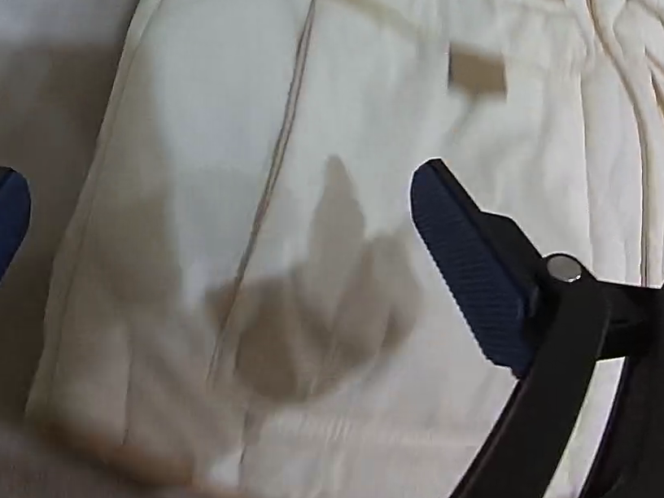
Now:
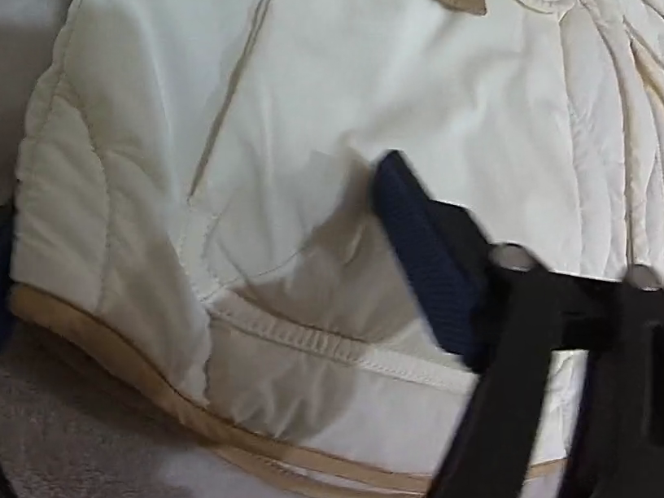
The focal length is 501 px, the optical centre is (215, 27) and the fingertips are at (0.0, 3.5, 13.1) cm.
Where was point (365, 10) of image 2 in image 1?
[386, 117]
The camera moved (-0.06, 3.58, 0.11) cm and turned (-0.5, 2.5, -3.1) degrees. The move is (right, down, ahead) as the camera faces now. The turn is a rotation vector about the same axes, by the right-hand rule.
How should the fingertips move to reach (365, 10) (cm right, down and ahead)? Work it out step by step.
Same point in image 1: (386, 117)
Lens distortion: small
Corrected for the turn = (386, 117) rotated by (0.5, -2.5, 3.1) degrees = (357, 120)
Shift in y = 120 - 10 = 110 px
Pixels from centre = 120 - 27 = 93 px
Depth = (focal length * move down - pixels from centre * move ahead) / shift = (501 * 3.58 - 93 * 0.11) / 110 = (1793.58 - 10.23) / 110 = 1783.35 / 110 = 16.2 cm
Right of the camera ≈ 5.0 cm
Down from the camera ≈ -0.6 cm
Offset = (right, down, depth) - fingertips = (5.0, -0.6, 16.2) - (0.0, 3.5, 13.1) = (5.0, -4.1, 3.1) cm
Would the fingertips close on that exact spot? no
